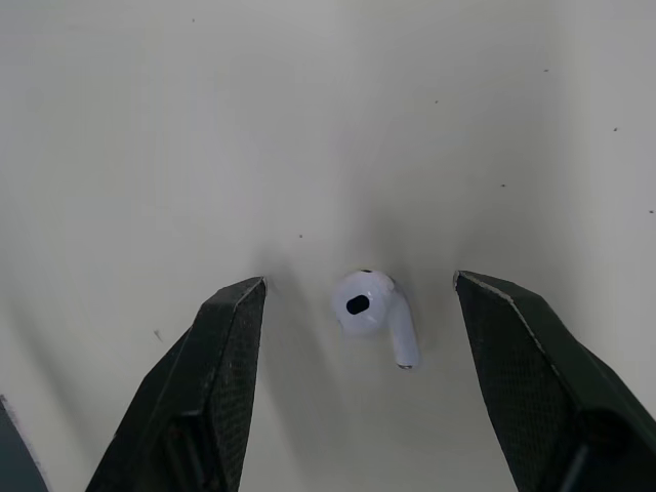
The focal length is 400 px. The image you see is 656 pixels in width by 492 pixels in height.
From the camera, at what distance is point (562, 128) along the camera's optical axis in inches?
3.88

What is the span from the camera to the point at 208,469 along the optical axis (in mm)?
64

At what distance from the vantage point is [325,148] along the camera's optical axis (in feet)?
0.330

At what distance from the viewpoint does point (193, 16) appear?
9.6cm

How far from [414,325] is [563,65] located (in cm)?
7.4

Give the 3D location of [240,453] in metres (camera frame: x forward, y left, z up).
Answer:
(0.075, 0.017, -0.040)

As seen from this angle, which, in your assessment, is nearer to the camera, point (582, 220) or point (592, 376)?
point (592, 376)

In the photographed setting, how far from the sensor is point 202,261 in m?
0.110

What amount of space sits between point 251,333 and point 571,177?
0.088m

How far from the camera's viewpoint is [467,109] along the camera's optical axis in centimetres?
9.7

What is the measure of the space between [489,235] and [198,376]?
0.258ft

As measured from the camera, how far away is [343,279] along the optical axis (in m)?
0.107

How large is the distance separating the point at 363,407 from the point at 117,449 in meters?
0.073

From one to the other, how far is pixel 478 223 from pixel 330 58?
0.182ft

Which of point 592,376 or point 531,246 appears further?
point 531,246

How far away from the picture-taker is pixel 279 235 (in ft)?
0.351

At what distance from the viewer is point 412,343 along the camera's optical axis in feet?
0.355

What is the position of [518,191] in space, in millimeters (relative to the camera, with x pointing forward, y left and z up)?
(102, -48, 14)

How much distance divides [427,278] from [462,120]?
0.041 metres

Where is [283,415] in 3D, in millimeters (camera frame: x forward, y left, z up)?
(117, 14, -50)
